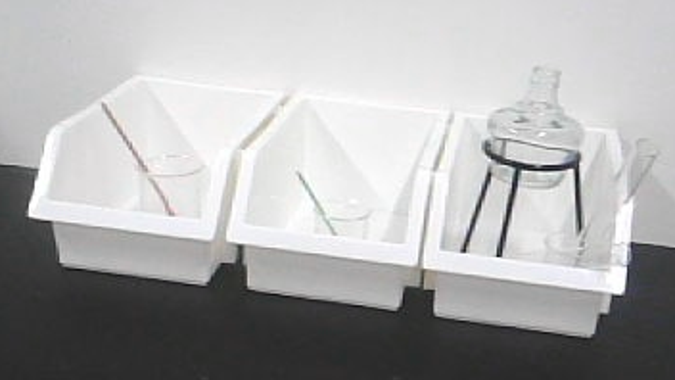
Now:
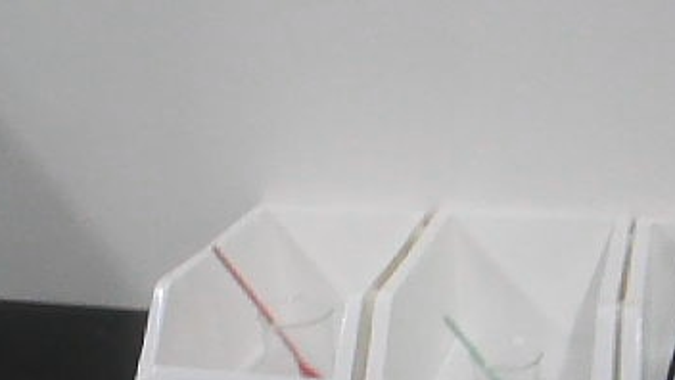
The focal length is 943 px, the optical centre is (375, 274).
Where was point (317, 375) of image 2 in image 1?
[187, 216]
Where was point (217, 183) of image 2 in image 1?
[97, 53]
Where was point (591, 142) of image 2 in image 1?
[422, 47]
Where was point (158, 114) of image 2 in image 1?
out of view
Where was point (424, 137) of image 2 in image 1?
[285, 29]
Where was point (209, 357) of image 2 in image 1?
[93, 198]
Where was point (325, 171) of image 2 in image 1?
[196, 51]
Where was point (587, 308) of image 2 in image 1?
[409, 183]
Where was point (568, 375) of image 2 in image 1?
[390, 234]
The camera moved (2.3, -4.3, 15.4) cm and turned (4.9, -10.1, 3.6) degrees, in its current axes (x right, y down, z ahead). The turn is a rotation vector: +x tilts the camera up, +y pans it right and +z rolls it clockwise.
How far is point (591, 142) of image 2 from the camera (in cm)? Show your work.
Match in image 1: (422, 47)
Lens distortion: small
With the camera's turn undone = (422, 47) rotated by (-4.9, 10.1, -3.6) degrees = (578, 119)
Parallax in y = 119 - 142 = -23 px
Pixels from centre = 119 - 274 = -155 px
Depth = (focal length * move down - pixels from centre * move ahead) / parallax = (943 * (-4.3) - (-155) * 15.4) / (-23) = (-4054.9 - (-2387)) / (-23) = -1667.9 / (-23) = 72.5 cm
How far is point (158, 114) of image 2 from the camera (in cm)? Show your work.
Match in image 1: out of view, so can't triangulate
Estimated depth ~ 81.3 cm
